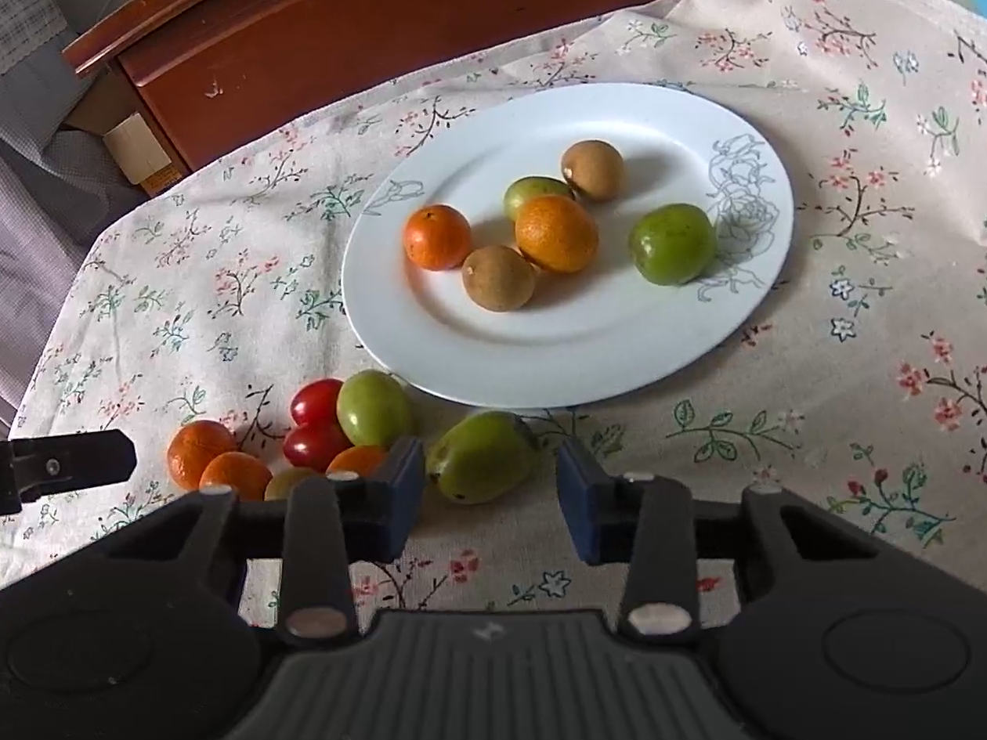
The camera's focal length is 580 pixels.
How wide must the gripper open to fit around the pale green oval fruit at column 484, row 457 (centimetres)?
3.3 centimetres

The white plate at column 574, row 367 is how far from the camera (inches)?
7.8 inches

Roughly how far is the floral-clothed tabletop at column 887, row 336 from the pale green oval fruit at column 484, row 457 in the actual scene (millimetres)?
144 millimetres

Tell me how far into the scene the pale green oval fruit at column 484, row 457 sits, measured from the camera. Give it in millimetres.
173 millimetres

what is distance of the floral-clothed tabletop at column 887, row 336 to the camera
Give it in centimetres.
16.7 centimetres

